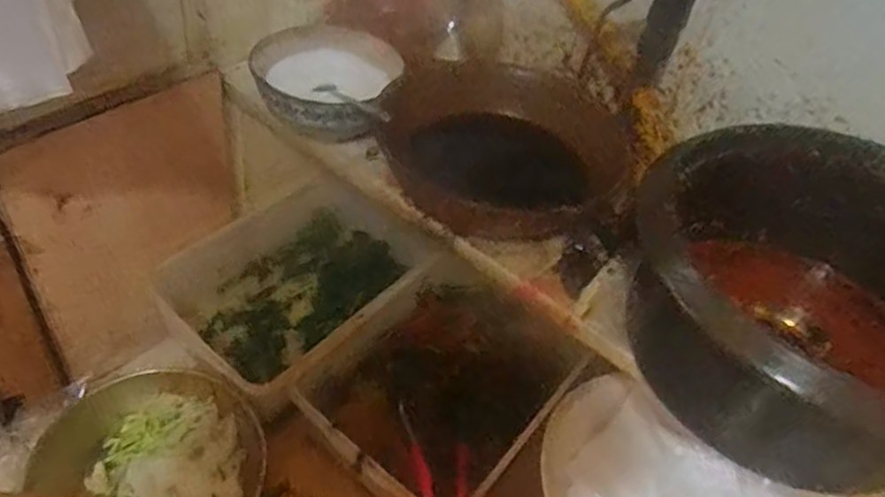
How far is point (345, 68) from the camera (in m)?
0.600
